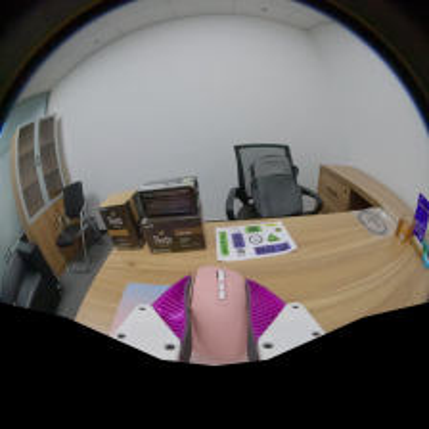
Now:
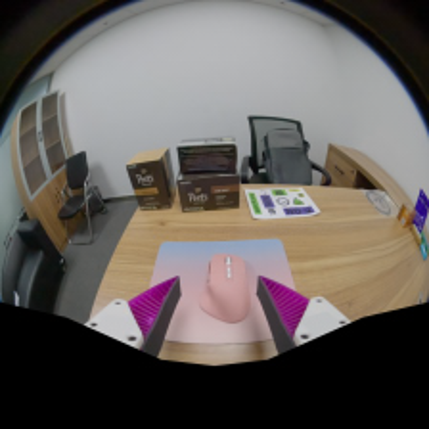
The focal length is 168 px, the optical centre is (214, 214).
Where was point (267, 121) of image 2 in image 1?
[253, 149]
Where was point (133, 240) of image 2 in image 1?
[105, 278]
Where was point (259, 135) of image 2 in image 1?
[246, 164]
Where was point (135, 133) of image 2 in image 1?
[127, 165]
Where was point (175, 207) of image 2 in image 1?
[145, 248]
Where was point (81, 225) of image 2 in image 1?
[78, 253]
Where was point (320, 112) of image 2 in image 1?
[310, 132]
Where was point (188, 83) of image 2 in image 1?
[176, 114]
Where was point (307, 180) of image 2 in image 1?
[297, 208]
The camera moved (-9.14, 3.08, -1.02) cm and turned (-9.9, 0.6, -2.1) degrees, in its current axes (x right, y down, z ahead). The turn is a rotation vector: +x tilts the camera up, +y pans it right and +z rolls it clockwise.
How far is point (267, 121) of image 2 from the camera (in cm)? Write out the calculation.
Match in image 1: (253, 149)
Lens distortion: too large to triangulate
Estimated depth ≈ 103.2 cm
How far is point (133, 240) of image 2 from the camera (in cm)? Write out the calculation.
Match in image 1: (105, 278)
Lens distortion: too large to triangulate
Estimated depth ≈ 36.9 cm
